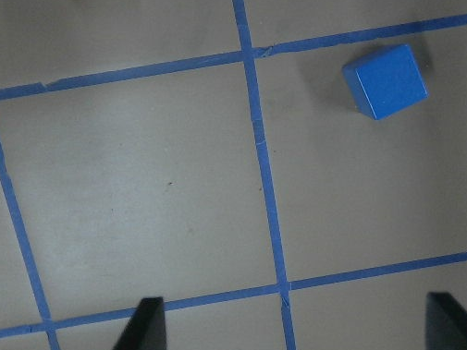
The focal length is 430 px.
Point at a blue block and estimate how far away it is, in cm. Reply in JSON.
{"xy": [385, 80], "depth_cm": 35.6}
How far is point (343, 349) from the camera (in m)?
0.466
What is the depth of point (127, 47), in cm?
39.0
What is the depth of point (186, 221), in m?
0.427
